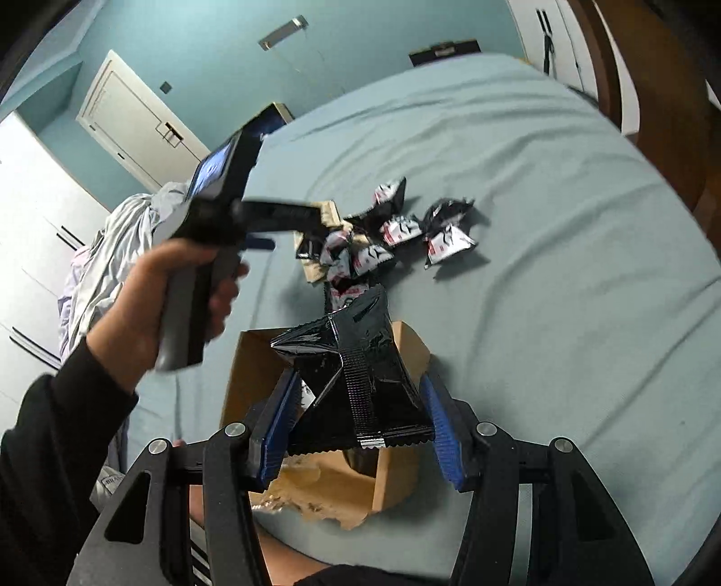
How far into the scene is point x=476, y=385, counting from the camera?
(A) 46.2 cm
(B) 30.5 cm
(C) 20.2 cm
(C)
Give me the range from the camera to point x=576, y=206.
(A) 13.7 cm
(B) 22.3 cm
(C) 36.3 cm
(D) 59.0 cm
(B)
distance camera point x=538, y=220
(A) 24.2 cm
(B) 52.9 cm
(A)
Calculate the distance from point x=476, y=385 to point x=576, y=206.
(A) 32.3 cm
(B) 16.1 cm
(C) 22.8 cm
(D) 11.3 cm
(C)
